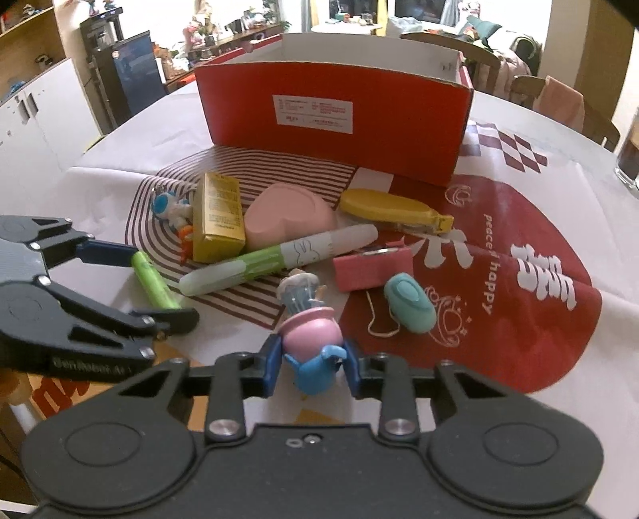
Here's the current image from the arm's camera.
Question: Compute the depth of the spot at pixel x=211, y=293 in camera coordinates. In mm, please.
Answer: 203 millimeters, roughly.

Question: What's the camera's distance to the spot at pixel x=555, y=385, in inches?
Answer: Its depth is about 5.6 inches.

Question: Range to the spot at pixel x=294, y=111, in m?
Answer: Close to 0.256 meters.

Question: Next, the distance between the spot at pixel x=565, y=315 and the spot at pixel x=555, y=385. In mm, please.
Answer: 55 millimeters

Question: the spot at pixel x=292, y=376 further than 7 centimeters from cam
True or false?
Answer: True.

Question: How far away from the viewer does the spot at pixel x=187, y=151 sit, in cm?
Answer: It's 33.2 centimeters away.

